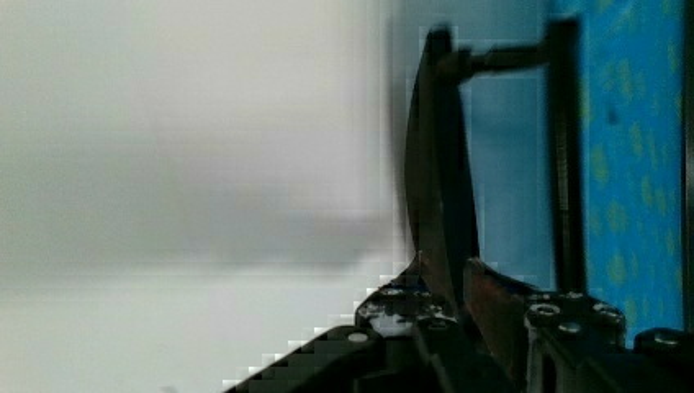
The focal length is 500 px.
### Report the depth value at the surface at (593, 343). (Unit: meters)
about 0.108 m

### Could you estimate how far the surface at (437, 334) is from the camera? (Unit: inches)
about 4.1 in

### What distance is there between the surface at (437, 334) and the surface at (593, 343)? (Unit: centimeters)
about 3.4 cm

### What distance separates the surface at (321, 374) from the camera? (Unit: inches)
about 3.6 in

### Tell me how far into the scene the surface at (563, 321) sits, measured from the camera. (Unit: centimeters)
about 12.1 cm

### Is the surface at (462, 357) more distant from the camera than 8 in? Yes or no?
no

